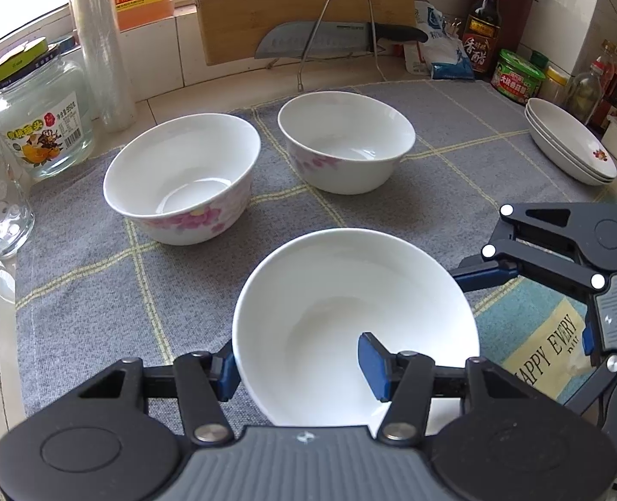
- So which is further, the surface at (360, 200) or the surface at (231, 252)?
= surface at (360, 200)
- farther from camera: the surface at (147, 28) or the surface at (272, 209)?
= surface at (147, 28)
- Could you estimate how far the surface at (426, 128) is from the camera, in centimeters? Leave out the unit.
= 34.6
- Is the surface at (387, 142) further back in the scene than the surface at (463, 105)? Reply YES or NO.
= NO
